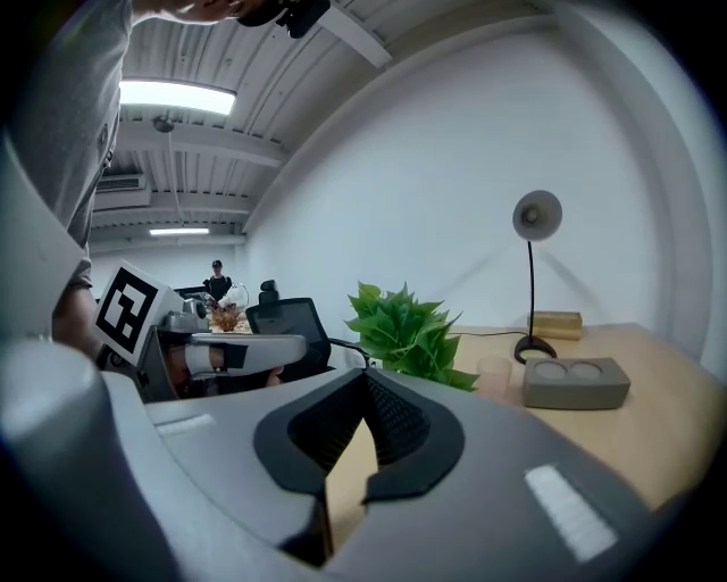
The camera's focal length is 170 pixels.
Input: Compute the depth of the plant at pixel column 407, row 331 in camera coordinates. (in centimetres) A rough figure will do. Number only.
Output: 26
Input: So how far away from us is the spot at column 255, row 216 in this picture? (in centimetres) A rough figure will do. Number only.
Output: 280
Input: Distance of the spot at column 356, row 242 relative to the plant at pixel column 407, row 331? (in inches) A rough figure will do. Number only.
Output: 41
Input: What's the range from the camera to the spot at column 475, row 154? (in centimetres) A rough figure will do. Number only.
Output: 62
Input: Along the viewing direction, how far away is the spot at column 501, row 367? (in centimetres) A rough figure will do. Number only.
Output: 28
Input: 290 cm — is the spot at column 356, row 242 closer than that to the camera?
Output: yes
